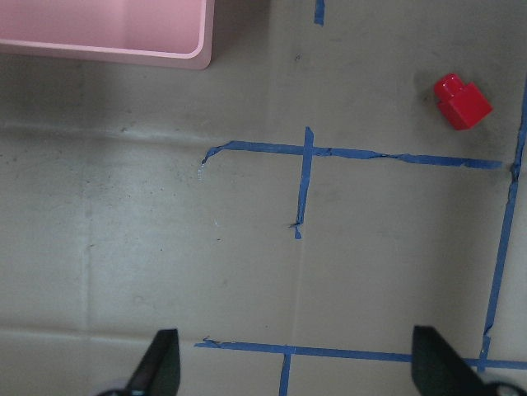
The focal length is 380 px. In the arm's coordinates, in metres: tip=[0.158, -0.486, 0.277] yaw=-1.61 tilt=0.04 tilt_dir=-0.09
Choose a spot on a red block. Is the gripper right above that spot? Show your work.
Red block: at (464, 105)
Going straight down, the gripper lands at: (275, 229)
Error right in the image ≈ 0.195 m
Error up in the image ≈ 0.131 m
Image right, in the arm's axes = (cos(yaw), sin(yaw)) = (cos(-1.61), sin(-1.61)) = (-0.039, -0.999)
Image up, in the arm's axes = (-sin(yaw), cos(yaw)) = (0.999, -0.039)
Move = error right * image right + error up * image up = 0.195 * (-0.039, -0.999) + 0.131 * (0.999, -0.039) = (0.123, -0.200) m
Target = tip + move = (0.158, -0.486) + (0.123, -0.200) = (0.281, -0.686) m
Distance to move = sqrt(0.123^2 + (-0.200)^2) = 0.235 m
Lined up (within 0.02 m)? 0.235 >= 0.02, so no
